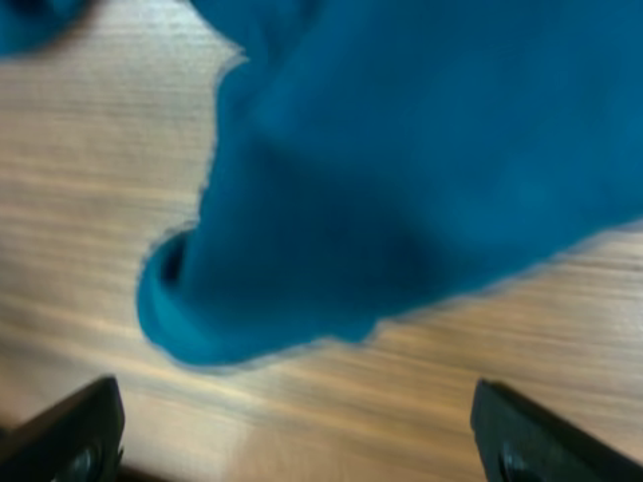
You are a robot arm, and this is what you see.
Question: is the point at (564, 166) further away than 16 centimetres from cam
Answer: No.

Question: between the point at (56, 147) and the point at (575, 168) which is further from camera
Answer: The point at (56, 147), by depth.

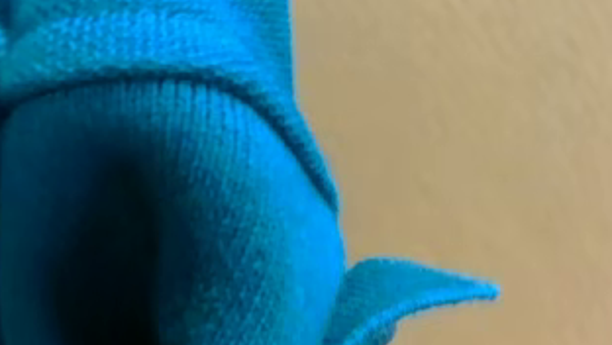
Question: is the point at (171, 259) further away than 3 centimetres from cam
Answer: Yes.

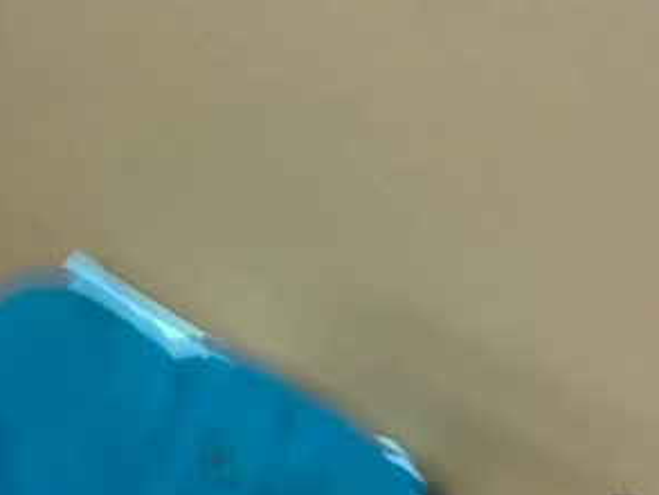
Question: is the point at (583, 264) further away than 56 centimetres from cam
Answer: No.

